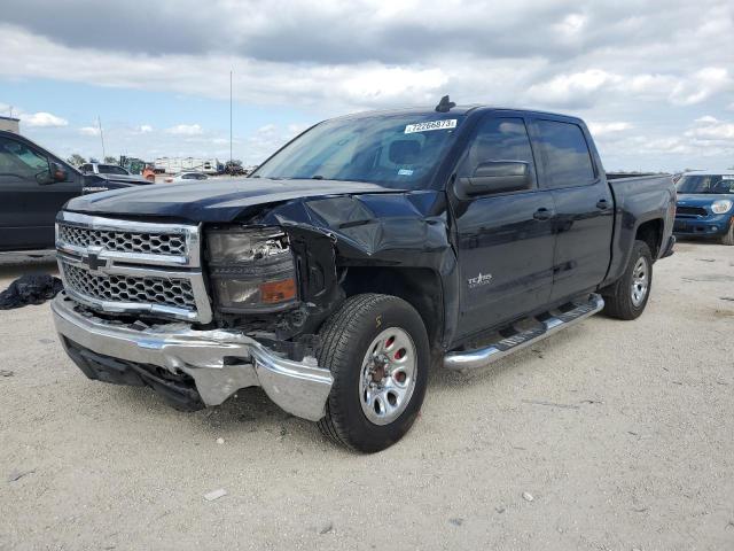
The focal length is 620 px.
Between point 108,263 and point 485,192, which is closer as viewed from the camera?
point 108,263

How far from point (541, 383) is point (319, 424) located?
1.91 m

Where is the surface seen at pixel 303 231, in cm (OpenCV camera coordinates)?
(-28, -20, 274)

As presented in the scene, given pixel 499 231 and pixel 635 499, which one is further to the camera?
pixel 499 231

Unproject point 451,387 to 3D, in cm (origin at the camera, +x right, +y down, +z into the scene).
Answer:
(57, 75, 415)

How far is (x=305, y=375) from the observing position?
272 cm

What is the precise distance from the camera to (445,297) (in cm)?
344

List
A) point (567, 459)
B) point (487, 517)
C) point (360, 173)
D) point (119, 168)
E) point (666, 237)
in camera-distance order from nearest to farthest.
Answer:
point (487, 517) < point (567, 459) < point (360, 173) < point (666, 237) < point (119, 168)

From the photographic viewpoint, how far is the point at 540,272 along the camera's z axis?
14.2 ft

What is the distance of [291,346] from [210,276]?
0.47 meters

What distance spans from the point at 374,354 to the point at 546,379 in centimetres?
177

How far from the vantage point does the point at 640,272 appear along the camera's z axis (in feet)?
20.2

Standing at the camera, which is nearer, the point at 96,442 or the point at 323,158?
the point at 96,442

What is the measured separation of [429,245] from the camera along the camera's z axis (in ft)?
10.8

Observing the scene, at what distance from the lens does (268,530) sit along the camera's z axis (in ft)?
8.36

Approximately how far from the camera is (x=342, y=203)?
9.62 feet

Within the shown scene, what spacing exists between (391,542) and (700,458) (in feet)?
5.89

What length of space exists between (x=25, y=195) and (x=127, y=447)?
5956 mm

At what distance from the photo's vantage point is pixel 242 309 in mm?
2691

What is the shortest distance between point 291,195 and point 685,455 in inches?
96.3

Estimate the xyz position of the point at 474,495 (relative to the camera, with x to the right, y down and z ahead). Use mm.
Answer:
(495, 1013, 2846)

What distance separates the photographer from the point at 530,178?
12.3 feet

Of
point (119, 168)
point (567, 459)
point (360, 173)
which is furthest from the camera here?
point (119, 168)
